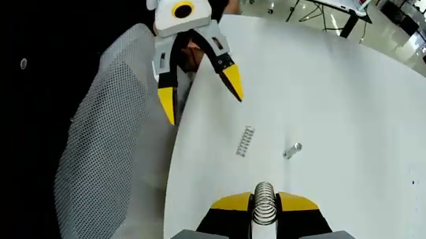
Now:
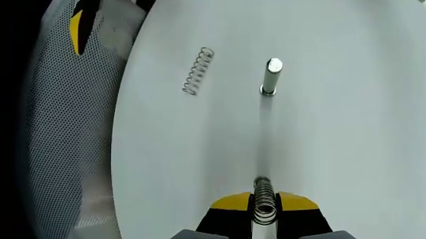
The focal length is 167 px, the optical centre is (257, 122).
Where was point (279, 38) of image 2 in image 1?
[294, 122]
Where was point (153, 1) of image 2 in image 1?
[197, 70]
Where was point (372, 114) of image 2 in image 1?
[348, 166]
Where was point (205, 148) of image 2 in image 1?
[252, 189]
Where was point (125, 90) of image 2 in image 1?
[185, 146]
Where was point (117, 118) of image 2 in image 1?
[178, 166]
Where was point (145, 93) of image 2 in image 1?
[205, 152]
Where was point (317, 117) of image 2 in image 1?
[315, 171]
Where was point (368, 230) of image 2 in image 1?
hidden
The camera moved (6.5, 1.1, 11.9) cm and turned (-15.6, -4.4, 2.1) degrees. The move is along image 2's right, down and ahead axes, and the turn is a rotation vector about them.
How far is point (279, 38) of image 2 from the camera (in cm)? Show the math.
Match in image 1: (294, 122)
Lens distortion: too large to triangulate
Estimated depth ≈ 17.5 cm
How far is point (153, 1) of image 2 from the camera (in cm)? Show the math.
Match in image 1: (197, 70)
Lens distortion: too large to triangulate
Estimated depth ≈ 18.9 cm
